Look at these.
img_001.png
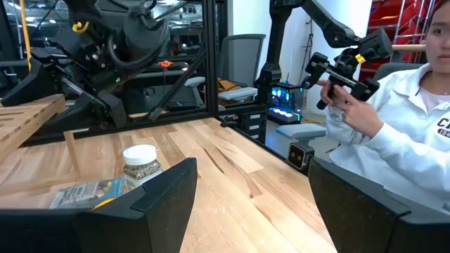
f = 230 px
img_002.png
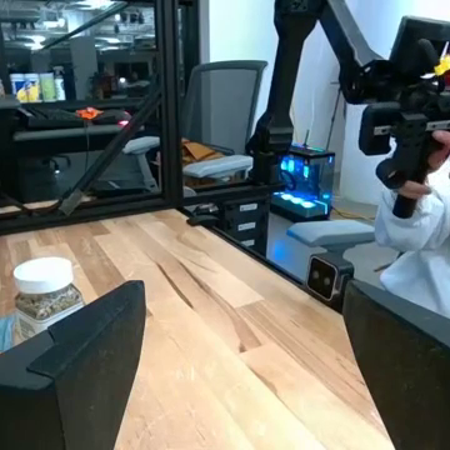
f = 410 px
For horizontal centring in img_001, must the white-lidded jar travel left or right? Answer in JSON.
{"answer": "right"}
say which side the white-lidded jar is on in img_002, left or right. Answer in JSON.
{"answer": "left"}
